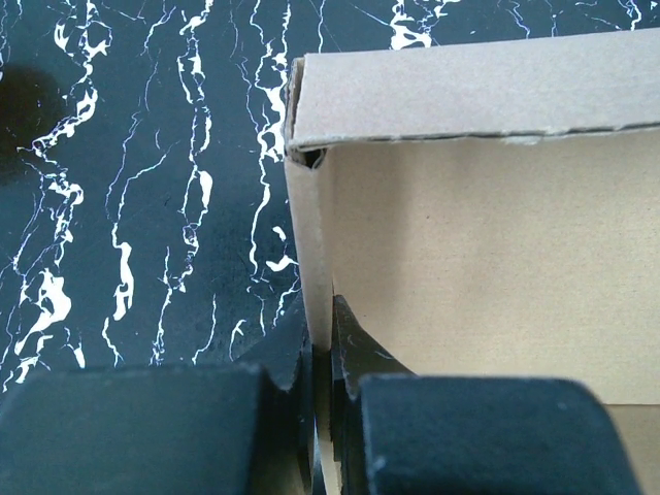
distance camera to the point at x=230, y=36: 30.3 centimeters
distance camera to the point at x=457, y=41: 27.6 centimeters
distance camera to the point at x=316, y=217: 9.1 centimeters
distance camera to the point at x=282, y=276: 25.5 centimeters
